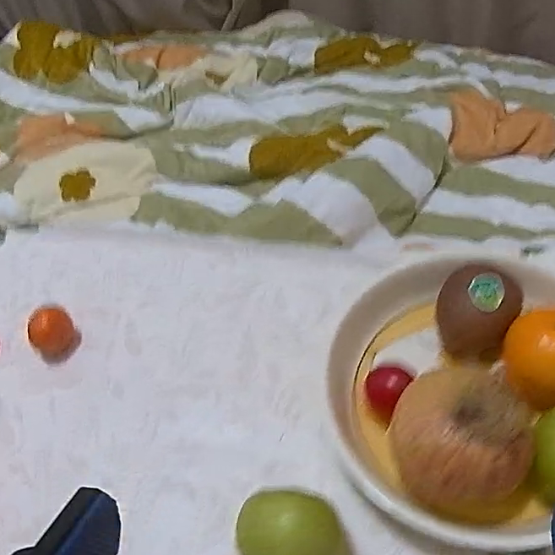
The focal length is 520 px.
From the camera's view, which side of the kiwi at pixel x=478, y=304 should I push, right or left, to slide it toward the green apple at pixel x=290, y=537?
[A] right
[B] left
[A]
In a top-to-bottom list of what's in the photo, would the kiwi be placed ahead of the green apple?
[A] yes
[B] no
[A]
From the camera's view, which of the two is not the leftmost: the green apple or the kiwi?
[A] the green apple
[B] the kiwi
[B]
